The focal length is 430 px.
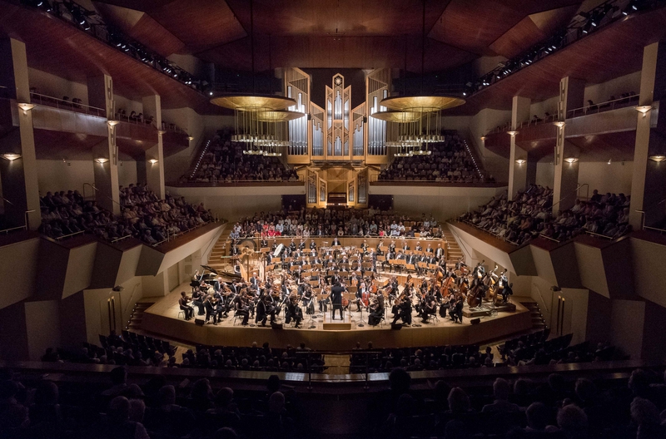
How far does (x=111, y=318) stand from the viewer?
36.2 ft

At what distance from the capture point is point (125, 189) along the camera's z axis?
13.3 metres

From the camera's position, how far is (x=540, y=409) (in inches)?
105

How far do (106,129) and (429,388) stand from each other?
1069 cm

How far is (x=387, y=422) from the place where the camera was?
2922 millimetres

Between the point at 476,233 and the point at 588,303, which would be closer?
the point at 588,303

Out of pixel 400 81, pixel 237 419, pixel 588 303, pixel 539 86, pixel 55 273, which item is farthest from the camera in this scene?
pixel 400 81

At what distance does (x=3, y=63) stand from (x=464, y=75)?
55.2 feet

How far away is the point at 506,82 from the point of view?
45.2 feet

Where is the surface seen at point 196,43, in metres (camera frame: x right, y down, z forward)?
(-4.80, -6.17, 15.05)

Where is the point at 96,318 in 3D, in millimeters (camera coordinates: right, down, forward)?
(-5656, 2384, 10305)

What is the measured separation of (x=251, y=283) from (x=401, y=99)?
6.28 meters

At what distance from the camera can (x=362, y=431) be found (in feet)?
11.0

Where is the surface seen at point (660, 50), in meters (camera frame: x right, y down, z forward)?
(5.91, -3.06, 7.76)

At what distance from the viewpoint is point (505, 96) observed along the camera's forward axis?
1554cm

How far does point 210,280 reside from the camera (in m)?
12.0

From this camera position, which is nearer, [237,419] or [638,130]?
[237,419]

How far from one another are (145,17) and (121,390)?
38.5 feet

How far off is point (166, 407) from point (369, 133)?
16643 millimetres

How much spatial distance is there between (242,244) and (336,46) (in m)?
8.23

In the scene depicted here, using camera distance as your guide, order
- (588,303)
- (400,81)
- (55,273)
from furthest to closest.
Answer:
(400,81)
(588,303)
(55,273)

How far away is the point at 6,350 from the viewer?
27.8 ft

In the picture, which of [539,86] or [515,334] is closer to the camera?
[515,334]
